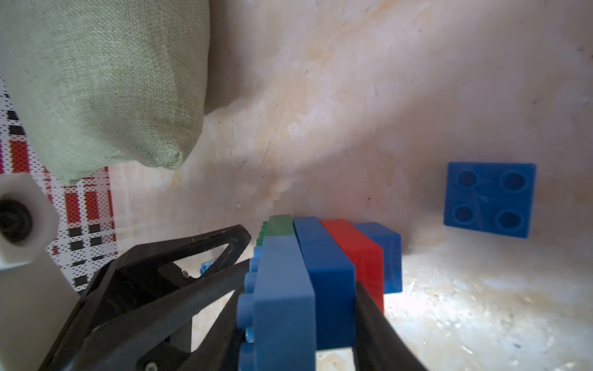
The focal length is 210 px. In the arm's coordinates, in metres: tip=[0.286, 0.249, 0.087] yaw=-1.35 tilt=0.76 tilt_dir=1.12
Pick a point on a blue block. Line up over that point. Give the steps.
Blue block: at (327, 266)
Going straight down, the gripper lands at: (361, 252)
Offset right in the image ≈ 0.016 m, after correcting for the viewing angle (in raw pixels, the point is left of the landing spot)
Offset up in the image ≈ 0.020 m, after correcting for the viewing angle (in raw pixels, the point is below the landing spot)
Image right, in the arm's axes = (cos(yaw), sin(yaw)) = (cos(-1.35), sin(-1.35)) = (0.219, -0.976)
Image up, in the arm's axes = (-sin(yaw), cos(yaw)) = (0.976, 0.219)
Move = offset right · image right + offset up · image up = 0.016 · (0.219, -0.976) + 0.020 · (0.976, 0.219) = (0.023, -0.011) m
Target = tip + move = (0.286, 0.249) + (0.023, -0.011) = (0.309, 0.238) m
Length of the move = √(0.023² + (-0.011)²) = 0.025 m
Lined up before the move (within 0.02 m)? 0.025 ≥ 0.02, so no
